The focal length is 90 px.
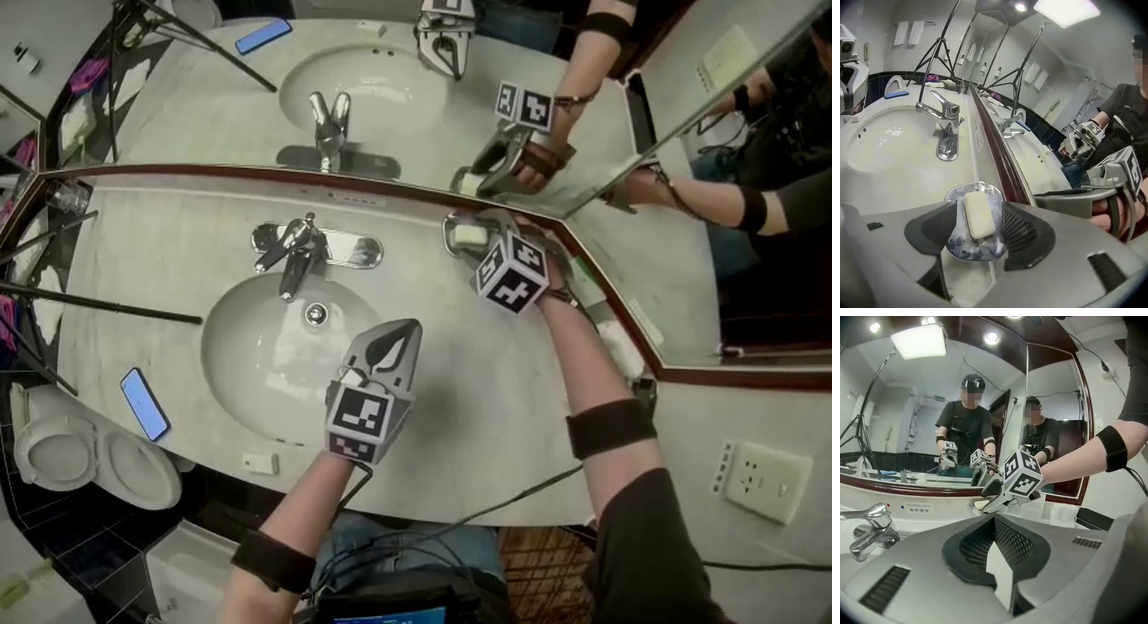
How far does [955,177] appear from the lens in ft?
0.700

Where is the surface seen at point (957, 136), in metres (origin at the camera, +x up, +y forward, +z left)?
(0.067, 0.316, 0.137)

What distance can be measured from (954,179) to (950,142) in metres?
0.136

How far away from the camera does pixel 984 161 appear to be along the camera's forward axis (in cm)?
21.3

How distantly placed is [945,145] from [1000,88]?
1.497m

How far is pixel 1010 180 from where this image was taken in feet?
0.420

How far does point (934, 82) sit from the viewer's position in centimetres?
84.5

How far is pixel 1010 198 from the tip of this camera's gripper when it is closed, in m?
0.049

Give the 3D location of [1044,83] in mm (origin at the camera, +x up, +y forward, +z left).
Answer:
(1277, 1358, -975)

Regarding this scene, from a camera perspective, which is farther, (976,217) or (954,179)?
(954,179)

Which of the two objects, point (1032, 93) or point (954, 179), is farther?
point (1032, 93)

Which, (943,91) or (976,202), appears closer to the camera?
(976,202)

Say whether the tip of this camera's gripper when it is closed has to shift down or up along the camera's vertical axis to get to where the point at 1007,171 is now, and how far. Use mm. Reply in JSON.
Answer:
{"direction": "up", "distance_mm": 28}

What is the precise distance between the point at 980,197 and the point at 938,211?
0.206ft

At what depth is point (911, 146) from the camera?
0.664 feet

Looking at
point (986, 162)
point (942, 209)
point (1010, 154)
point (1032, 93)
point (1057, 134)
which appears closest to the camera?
point (942, 209)

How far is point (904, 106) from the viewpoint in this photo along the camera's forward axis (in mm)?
307

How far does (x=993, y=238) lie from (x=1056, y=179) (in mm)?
519

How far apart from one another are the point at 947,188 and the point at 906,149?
0.172 meters

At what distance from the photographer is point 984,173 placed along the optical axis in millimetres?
204

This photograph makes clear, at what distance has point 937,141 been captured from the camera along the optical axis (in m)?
0.262

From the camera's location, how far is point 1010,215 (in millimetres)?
90

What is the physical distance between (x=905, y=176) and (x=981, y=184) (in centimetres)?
18.2

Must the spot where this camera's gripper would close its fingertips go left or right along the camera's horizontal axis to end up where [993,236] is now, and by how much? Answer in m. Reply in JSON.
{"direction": "right", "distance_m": 0.025}

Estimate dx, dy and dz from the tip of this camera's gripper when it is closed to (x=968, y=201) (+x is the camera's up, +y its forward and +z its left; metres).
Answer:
(-0.010, 0.006, 0.011)

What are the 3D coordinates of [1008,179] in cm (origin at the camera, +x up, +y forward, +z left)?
(-3.7, 13.1, -2.1)

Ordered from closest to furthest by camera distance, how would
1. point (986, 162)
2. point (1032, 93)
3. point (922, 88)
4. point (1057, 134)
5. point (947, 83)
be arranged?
point (986, 162) → point (922, 88) → point (947, 83) → point (1032, 93) → point (1057, 134)
